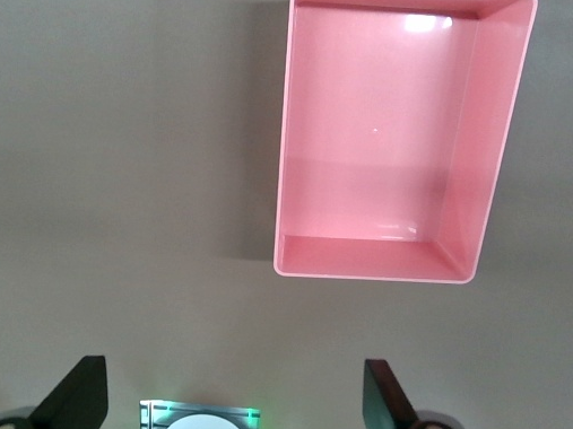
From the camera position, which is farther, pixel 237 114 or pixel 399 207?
pixel 399 207

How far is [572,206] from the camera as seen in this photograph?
0.604m

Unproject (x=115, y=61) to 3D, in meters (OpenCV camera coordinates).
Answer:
(-0.209, -0.188, 0.523)

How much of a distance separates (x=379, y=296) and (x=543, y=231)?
241mm

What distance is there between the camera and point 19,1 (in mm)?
496

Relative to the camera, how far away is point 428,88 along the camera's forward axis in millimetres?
544

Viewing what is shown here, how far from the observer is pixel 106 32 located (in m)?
0.511

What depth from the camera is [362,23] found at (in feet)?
1.693

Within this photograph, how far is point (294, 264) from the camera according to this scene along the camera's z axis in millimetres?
533

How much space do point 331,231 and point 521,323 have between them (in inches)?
12.85

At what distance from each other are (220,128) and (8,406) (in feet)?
1.920

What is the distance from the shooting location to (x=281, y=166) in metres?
0.477

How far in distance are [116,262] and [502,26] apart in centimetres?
56.4

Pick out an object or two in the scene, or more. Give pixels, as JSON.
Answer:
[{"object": "bin", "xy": [283, 160]}]

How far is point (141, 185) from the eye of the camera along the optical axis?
22.71 inches

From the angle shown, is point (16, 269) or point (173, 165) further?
point (16, 269)

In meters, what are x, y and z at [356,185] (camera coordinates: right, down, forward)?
(0.092, -0.038, 0.584)

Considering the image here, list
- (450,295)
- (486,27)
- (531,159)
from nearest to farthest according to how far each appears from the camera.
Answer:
(486,27), (531,159), (450,295)
